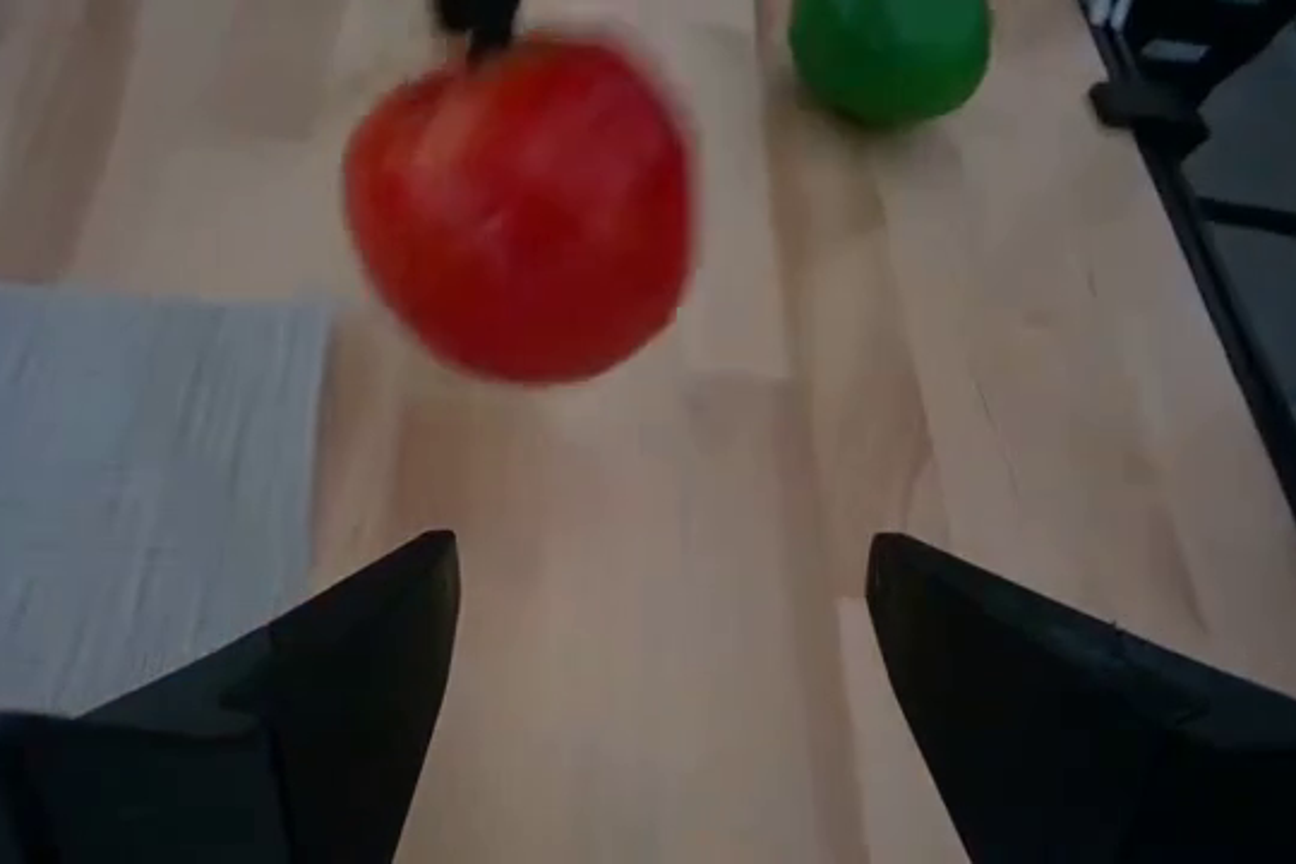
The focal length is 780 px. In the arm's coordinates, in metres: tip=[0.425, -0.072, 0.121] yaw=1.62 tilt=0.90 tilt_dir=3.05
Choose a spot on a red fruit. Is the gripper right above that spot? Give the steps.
Red fruit: at (517, 171)
Going straight down, the gripper lands at: (566, 737)
Offset right in the image ≈ -0.027 m
Offset up in the image ≈ 0.079 m
Image right, in the arm's axes = (cos(yaw), sin(yaw)) = (cos(1.62), sin(1.62)) = (-0.049, 0.999)
Image up, in the arm's axes = (-sin(yaw), cos(yaw)) = (-0.999, -0.049)
Move = offset right · image right + offset up · image up = -0.027 · (-0.049, 0.999) + 0.079 · (-0.999, -0.049) = (-0.078, -0.031) m
New position = tip + move = (0.425, -0.072) + (-0.078, -0.031) = (0.347, -0.103) m
Length of the move = √((-0.078)² + (-0.031)²) = 0.084 m
Lined up (within 0.02 m)? 0.084 ≥ 0.02, so no
